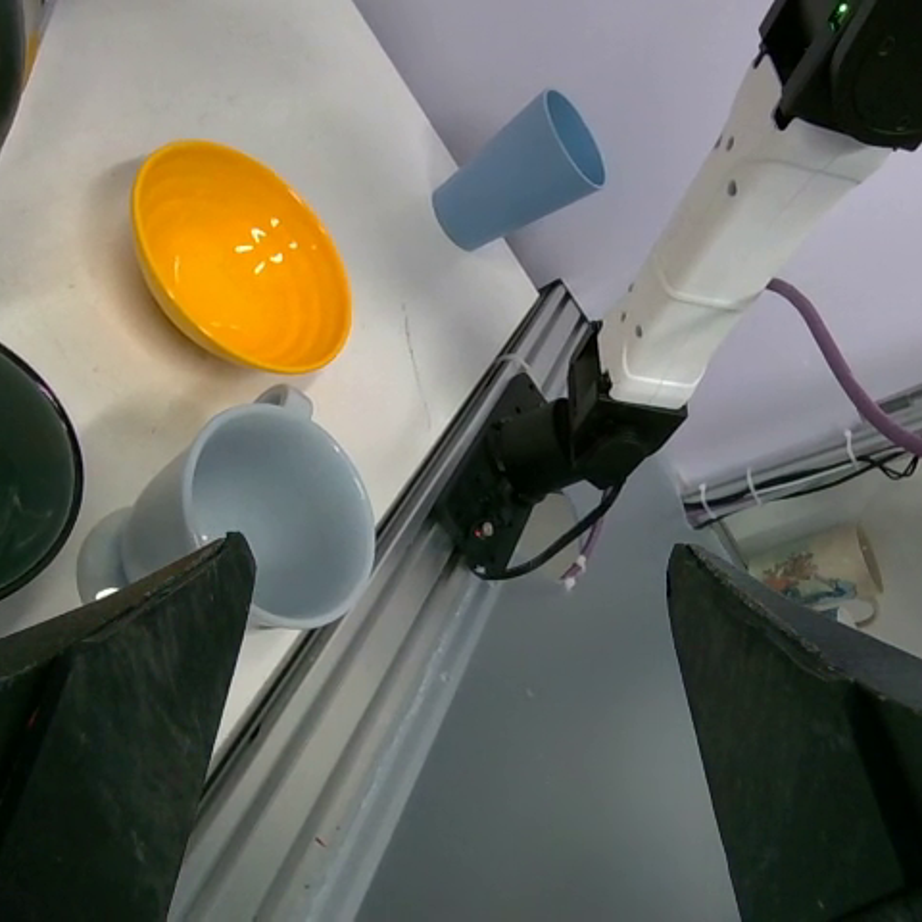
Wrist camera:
<question>The orange bowl at (241,260) gets reached by a sideways scan starting at the image centre if the scan goes which way, right or left?</question>
<answer>Left</answer>
<question>Suppose the image is mirrored so that its top and bottom trade places. Is the pale grey-blue mug at (266,475) then on the right or left side?</question>
<answer>Left</answer>
